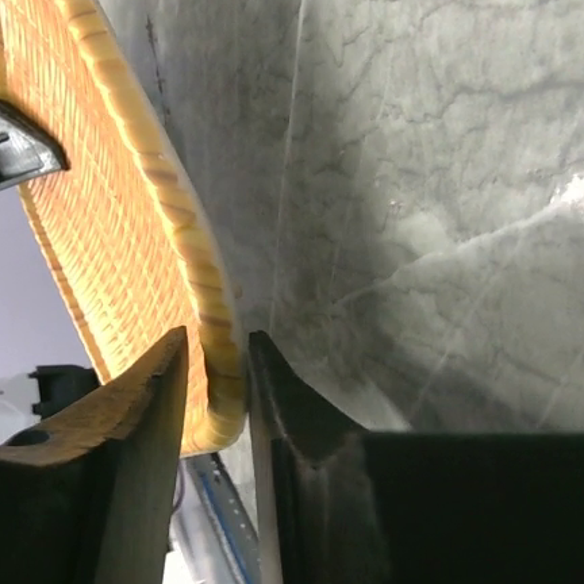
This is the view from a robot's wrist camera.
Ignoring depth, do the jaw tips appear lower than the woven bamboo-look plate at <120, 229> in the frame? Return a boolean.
True
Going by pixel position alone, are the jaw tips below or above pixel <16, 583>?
Above
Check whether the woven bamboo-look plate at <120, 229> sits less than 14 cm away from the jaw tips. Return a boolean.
True
